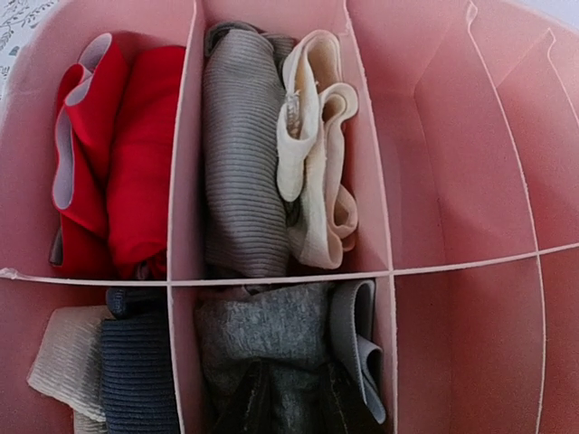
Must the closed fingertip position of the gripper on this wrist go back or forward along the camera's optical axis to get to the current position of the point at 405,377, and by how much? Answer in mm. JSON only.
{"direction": "forward", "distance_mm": 37}

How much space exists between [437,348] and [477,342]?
0.025 meters

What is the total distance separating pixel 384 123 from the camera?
0.160 meters

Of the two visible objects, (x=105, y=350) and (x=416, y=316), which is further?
(x=416, y=316)

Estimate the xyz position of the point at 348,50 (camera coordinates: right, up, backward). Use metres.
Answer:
(0.021, 0.061, -0.102)

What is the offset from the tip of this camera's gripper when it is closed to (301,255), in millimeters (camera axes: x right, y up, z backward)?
(2, 39, -10)

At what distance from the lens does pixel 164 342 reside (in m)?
0.087

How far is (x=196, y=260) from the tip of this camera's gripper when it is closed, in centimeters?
4.9

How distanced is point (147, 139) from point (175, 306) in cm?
6.2

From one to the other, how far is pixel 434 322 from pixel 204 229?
11.9 cm

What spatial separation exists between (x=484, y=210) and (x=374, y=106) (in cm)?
8.4

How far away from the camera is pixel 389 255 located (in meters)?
0.081

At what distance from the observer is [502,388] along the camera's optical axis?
0.297 feet

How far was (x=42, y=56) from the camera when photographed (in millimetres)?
79

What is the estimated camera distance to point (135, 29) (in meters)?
0.108

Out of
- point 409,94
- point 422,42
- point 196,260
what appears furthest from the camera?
point 409,94

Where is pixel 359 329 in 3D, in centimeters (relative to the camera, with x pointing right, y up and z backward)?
(2.1, -3.5, -8.8)

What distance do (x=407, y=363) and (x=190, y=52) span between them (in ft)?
0.539

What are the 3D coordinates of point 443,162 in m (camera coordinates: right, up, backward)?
(0.078, 0.027, -0.142)

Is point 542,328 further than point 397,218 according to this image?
No

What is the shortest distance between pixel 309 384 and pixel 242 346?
2.3 centimetres

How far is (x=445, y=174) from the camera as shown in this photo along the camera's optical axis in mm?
142

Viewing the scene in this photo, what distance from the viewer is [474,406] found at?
0.106 metres

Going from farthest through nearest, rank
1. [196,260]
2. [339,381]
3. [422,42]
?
[422,42] > [196,260] > [339,381]

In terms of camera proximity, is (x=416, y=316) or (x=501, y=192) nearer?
(x=501, y=192)

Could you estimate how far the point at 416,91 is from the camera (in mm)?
160

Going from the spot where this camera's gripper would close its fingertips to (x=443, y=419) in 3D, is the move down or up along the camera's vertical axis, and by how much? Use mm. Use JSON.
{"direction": "down", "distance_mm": 57}
